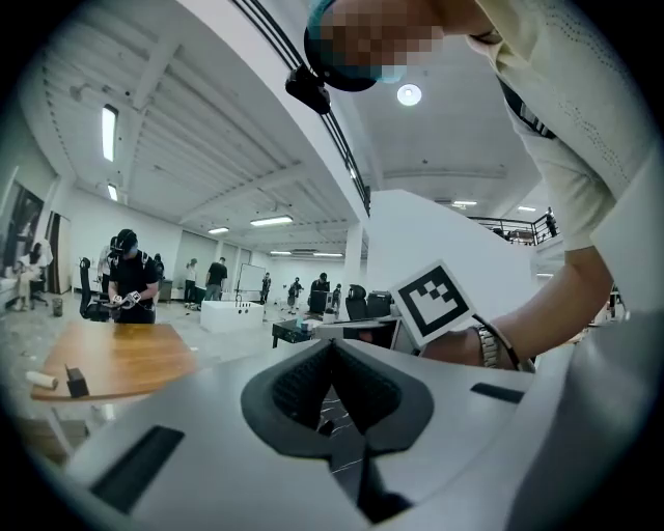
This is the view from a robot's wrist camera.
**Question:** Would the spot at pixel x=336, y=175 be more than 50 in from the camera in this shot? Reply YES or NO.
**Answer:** YES

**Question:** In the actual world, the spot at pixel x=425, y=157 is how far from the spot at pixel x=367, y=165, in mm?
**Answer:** From the spot at pixel x=425, y=157 to the spot at pixel x=367, y=165 it is 2327 mm.

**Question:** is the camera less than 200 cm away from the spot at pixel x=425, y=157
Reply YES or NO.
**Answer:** NO

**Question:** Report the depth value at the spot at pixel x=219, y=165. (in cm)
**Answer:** In this image, the depth of the spot at pixel x=219, y=165 is roughly 186.9 cm.

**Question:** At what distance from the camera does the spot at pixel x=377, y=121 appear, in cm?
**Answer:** Seen from the camera, the spot at pixel x=377, y=121 lies at a depth of 356.2 cm.

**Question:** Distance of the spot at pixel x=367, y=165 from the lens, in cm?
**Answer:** Looking through the camera, the spot at pixel x=367, y=165 is about 465.8 cm away.

